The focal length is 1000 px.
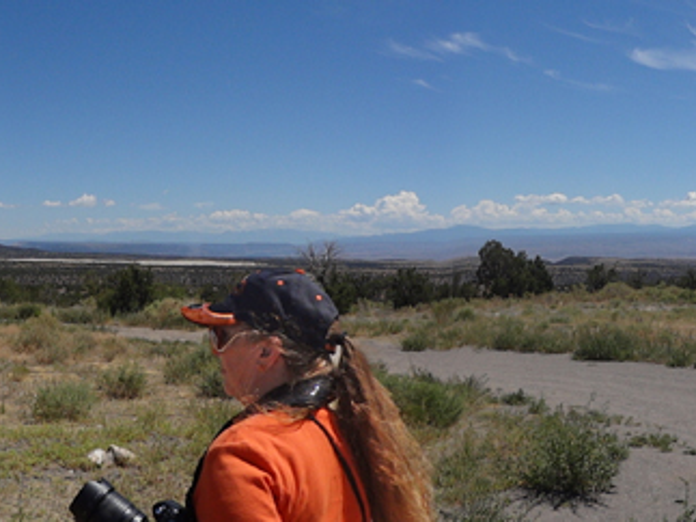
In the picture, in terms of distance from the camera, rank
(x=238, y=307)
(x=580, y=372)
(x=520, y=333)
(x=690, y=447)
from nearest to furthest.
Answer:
(x=238, y=307) → (x=690, y=447) → (x=580, y=372) → (x=520, y=333)

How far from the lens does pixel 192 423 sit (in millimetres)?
9295

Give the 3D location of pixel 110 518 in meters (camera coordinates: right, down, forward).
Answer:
(-0.39, 0.42, 1.58)

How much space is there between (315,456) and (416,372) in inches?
481

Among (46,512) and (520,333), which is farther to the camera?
(520,333)

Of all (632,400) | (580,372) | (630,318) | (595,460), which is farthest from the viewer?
(630,318)

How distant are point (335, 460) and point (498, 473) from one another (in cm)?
603

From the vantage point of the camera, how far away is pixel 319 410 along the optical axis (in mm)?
1787

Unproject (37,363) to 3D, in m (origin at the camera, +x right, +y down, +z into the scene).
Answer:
(-4.70, 1.55, 14.54)

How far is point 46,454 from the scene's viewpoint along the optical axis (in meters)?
7.53

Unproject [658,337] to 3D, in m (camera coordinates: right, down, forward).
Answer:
(6.01, 1.53, 21.23)

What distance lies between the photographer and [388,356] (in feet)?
64.1

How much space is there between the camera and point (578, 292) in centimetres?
4694

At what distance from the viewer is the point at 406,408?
9667 millimetres

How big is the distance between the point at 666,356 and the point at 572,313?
47.6 ft

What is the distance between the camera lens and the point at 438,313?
32.8m

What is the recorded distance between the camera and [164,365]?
14.2 metres

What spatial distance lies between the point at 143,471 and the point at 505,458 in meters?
2.85

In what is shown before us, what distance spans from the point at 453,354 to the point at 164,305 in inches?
546

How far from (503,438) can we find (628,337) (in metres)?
10.9

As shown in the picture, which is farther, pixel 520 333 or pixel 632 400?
pixel 520 333

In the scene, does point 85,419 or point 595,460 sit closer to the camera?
point 595,460

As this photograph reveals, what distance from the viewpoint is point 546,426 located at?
911 centimetres
